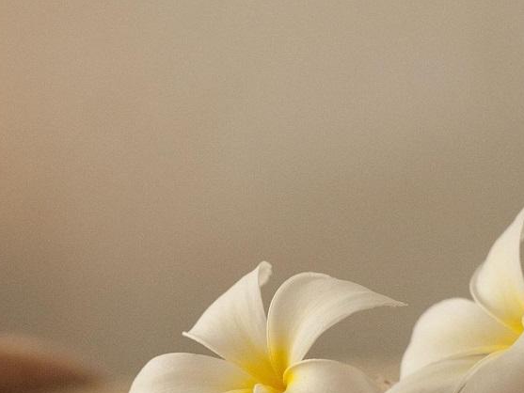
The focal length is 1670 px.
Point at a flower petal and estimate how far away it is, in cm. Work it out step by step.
Pixel: (313, 313)
Endpoints: (268, 337), (363, 286)
Size in the image = sqrt((363 - 268)^2 + (337 - 286)^2) = 108 px
Actual size: about 2.5 cm
Distance from the camera = focal length * actual size / size in the image = 1670 * 2.5 / 108 = 38.7 cm
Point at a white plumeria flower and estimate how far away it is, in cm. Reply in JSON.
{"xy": [258, 384], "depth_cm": 39.9}
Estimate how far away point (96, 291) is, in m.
1.611
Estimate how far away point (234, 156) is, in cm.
151.2
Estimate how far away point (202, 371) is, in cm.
39.7
